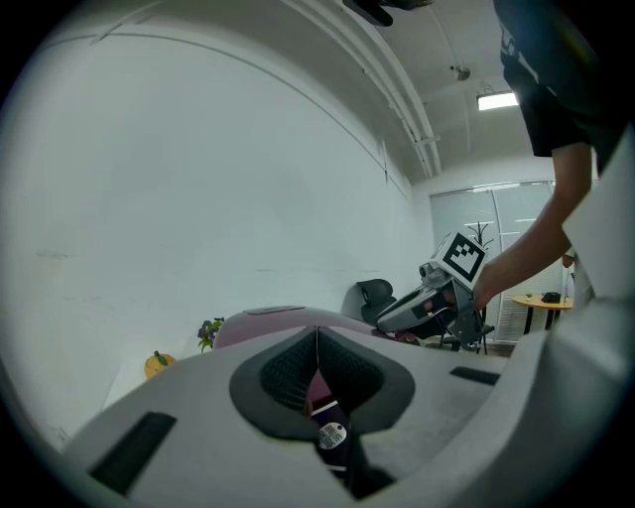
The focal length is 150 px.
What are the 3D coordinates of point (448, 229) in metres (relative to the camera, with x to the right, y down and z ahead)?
(2.219, -0.414, 2.011)

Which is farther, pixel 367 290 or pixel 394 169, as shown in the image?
pixel 394 169

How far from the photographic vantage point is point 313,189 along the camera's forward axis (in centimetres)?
73.1

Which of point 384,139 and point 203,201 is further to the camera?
point 384,139

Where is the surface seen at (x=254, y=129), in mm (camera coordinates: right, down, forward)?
(-267, -541, 510)

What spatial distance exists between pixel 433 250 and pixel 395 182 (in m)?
1.368

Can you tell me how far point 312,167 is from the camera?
731 millimetres

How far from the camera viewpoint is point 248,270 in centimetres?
50.2

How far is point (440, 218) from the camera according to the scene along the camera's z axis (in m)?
2.120

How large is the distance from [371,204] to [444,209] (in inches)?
78.89

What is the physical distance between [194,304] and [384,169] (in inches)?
77.00

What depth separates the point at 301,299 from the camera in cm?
65.5

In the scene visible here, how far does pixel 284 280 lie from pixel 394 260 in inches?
51.86

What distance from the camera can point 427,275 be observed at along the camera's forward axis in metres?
0.215

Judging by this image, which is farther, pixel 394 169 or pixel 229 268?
pixel 394 169

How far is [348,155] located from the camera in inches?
38.97

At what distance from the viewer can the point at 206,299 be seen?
40.1 centimetres
